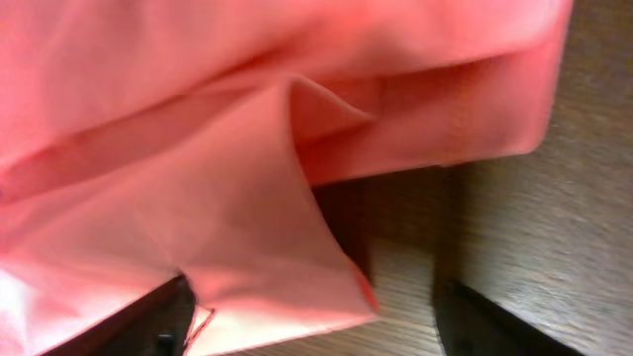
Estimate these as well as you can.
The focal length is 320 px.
Looking at this photo, would you say point column 108, row 289 is nearer to the camera than point column 299, row 96? no
Depth-wise, point column 414, row 28 or point column 42, row 132: which comes first? point column 414, row 28
Tell me how far it is between point column 343, row 308 and point column 42, row 132. about 123 millimetres
How far does the camera sit from point column 346, row 282? about 102 millimetres
how far is point column 414, row 28 from point column 299, row 96 in real life about 35 millimetres
Estimate depth: point column 247, row 246. about 101 millimetres
